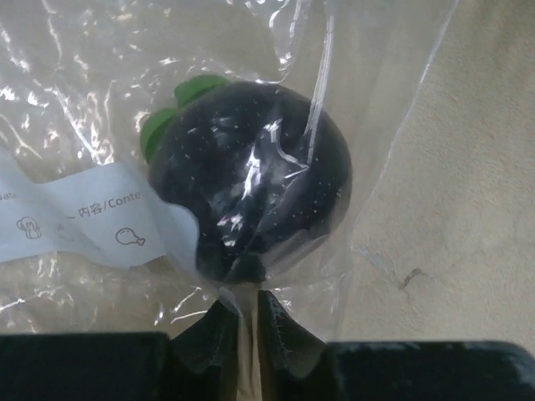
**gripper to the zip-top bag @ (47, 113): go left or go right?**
left

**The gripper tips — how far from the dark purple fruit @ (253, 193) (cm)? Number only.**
5.8

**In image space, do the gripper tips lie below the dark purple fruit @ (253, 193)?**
yes

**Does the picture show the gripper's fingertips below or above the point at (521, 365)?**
above

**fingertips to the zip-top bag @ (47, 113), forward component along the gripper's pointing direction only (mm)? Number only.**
50

